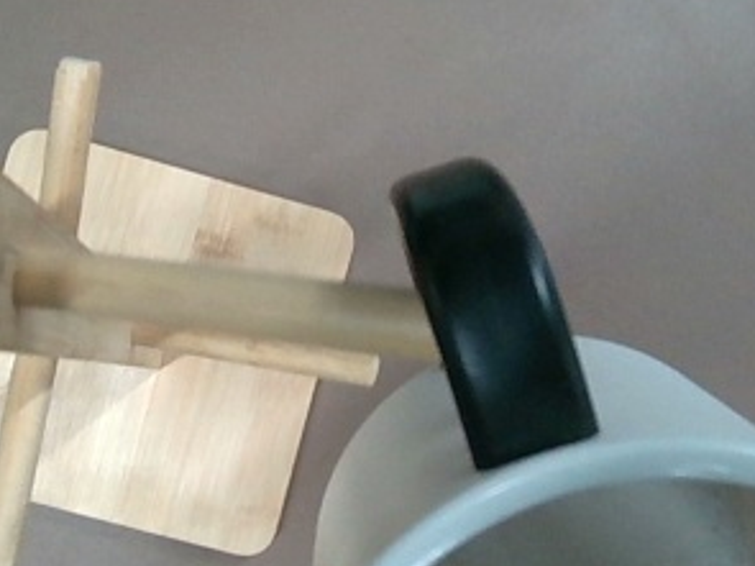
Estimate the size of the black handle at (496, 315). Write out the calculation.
Actual size ≈ 3.9 cm
Edges: (446, 166), (542, 452)
Size in the image = sqrt((542 - 446)^2 + (452 - 166)^2) = 302 px
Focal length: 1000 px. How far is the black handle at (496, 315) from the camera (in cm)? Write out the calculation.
Depth = focal length * actual size / size in the image = 1000 * 3.9 / 302 = 12.9 cm
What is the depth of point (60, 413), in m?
0.440
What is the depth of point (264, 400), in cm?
45.2
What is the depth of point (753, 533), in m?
0.186
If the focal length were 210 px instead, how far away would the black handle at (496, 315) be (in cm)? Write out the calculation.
Depth = focal length * actual size / size in the image = 210 * 3.9 / 302 = 2.7 cm
